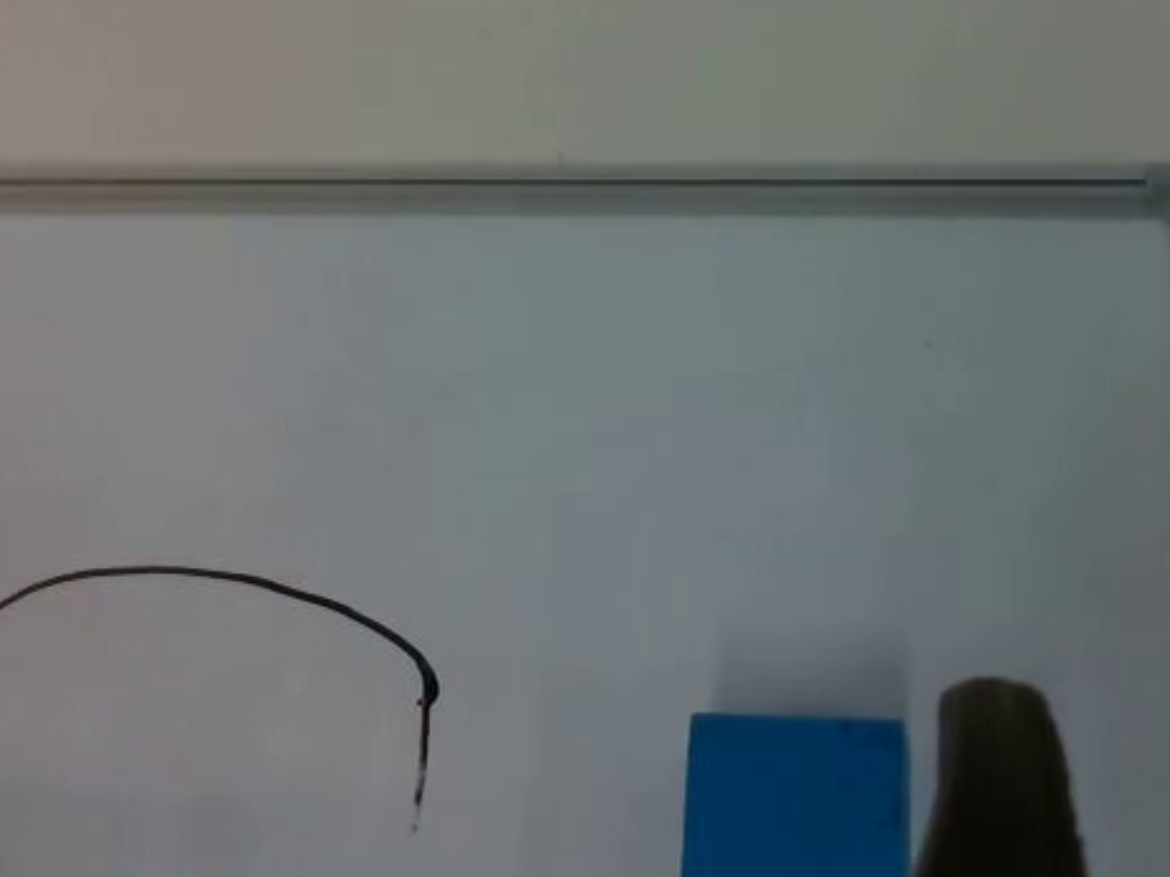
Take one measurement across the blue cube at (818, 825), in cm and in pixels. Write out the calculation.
Actual span ≈ 5.0 cm
Edges: (686, 825), (905, 825)
Apparent span = 905 − 686 = 219 px
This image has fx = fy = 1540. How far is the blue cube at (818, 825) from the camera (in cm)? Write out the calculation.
Depth = focal length × actual span ÷ apparent span = 1540 × 5.0 ÷ 219 = 35.2 cm
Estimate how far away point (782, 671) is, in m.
0.410
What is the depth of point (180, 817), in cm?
41.4
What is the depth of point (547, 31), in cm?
49.9
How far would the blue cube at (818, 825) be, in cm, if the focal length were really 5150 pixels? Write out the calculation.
Depth = focal length × actual span ÷ apparent span = 5150 × 5.0 ÷ 219 = 117.6 cm
